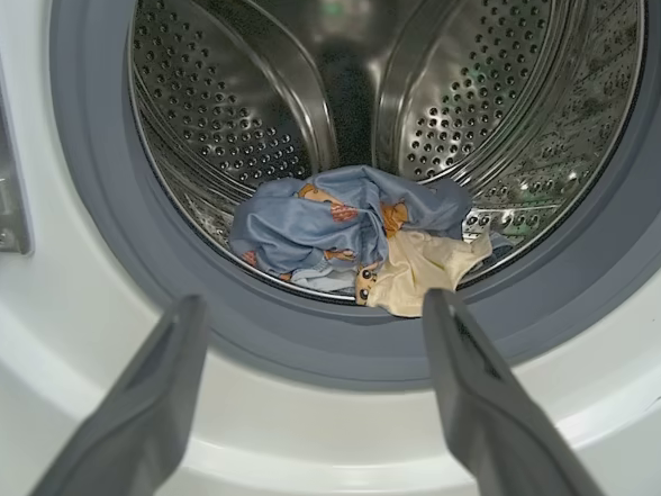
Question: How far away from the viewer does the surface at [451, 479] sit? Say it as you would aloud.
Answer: Fifteen inches

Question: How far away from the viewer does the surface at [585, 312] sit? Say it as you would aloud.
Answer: Thirteen inches

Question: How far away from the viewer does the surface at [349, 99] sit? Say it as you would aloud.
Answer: Twenty-three inches

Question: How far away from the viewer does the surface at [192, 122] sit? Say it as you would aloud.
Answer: Twenty-three inches

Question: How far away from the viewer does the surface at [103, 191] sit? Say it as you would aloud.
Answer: Ten inches

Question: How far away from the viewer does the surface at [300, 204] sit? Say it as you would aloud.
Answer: Fifteen inches

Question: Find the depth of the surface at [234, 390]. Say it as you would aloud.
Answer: Thirteen inches

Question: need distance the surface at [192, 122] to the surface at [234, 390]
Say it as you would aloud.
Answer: Fourteen inches

